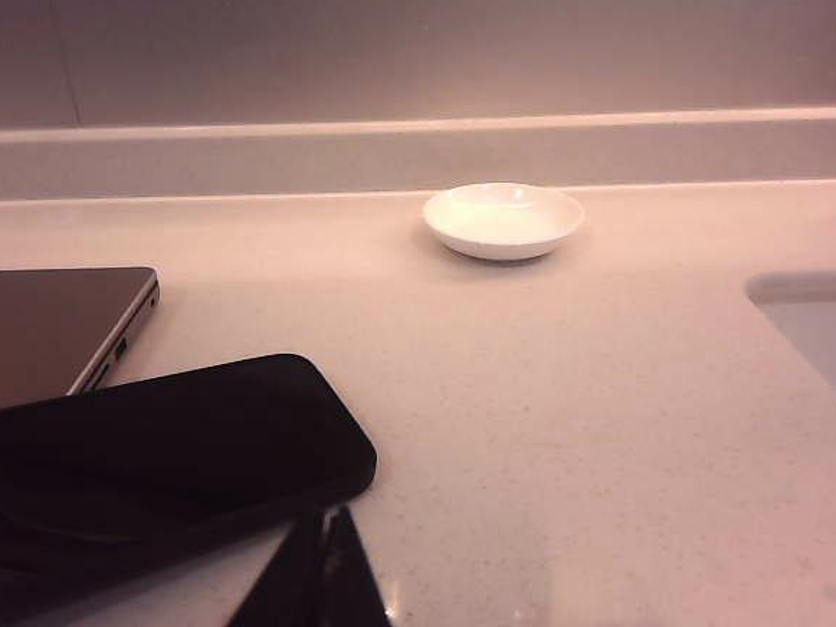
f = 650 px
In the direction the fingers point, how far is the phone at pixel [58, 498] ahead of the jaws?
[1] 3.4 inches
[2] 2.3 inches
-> [1]
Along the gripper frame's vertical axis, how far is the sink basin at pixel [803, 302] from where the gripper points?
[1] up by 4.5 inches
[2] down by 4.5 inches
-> [2]
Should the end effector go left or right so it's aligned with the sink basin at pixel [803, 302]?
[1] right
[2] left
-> [1]
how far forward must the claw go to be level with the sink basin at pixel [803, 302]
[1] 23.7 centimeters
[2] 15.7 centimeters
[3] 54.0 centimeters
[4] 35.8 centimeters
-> [1]
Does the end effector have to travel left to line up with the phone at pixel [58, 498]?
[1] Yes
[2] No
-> [1]
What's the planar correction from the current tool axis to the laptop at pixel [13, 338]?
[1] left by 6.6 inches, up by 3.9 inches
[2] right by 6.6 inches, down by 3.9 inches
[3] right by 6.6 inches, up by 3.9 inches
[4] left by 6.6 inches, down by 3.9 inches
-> [4]
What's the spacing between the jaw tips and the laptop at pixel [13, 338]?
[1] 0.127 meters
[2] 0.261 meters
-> [2]
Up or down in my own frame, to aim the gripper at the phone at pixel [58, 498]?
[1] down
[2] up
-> [1]
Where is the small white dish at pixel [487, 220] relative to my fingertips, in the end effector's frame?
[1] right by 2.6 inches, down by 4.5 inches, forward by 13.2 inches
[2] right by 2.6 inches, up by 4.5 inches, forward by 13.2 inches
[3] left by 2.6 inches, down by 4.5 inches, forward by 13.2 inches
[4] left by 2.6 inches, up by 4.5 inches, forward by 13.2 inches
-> [1]
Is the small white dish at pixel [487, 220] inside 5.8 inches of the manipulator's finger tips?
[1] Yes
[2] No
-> [2]
